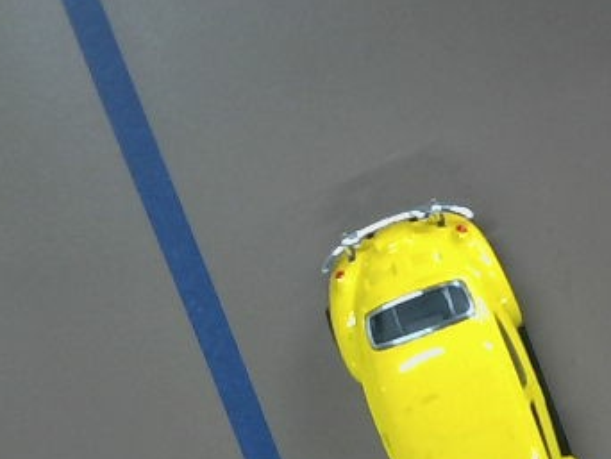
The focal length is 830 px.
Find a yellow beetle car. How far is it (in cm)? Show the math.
Pixel: (426, 318)
Opposite edges: (384, 442), (541, 380)
Size in the image = √((541 − 384)² + (442 − 380)²) = 169 px
Actual size ≈ 4.2 cm
Distance from the camera = focal length × actual size / size in the image = 830 × 4.2 / 169 = 20.6 cm
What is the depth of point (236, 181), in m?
0.23
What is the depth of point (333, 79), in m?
0.22
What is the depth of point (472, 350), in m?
0.19
